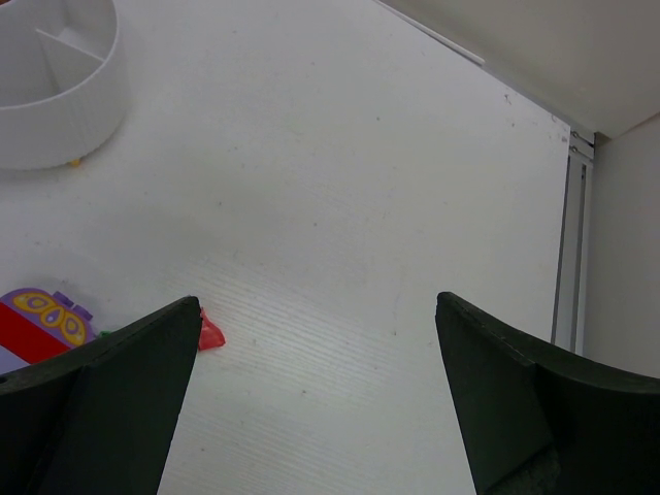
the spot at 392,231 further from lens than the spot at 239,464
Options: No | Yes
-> Yes
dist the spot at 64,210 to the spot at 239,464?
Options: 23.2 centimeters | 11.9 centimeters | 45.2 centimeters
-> 23.2 centimeters
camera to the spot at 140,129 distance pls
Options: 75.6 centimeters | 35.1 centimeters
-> 35.1 centimeters
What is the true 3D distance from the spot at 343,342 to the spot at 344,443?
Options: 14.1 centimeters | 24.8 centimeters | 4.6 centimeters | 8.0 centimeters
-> 8.0 centimeters
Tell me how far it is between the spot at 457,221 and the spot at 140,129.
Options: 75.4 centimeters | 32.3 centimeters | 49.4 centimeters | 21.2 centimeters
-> 32.3 centimeters
